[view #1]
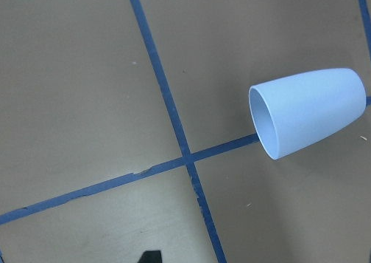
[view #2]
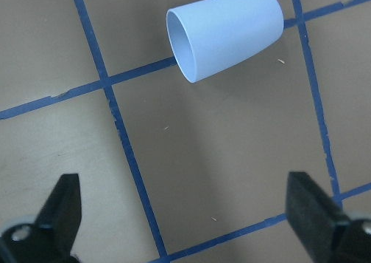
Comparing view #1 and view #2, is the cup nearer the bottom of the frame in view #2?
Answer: no
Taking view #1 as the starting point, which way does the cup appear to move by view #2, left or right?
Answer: left
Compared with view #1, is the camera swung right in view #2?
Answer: yes
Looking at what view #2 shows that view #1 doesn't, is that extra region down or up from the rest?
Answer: down
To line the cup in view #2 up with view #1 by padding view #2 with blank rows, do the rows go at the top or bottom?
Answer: top
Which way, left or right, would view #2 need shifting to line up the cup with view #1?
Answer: right
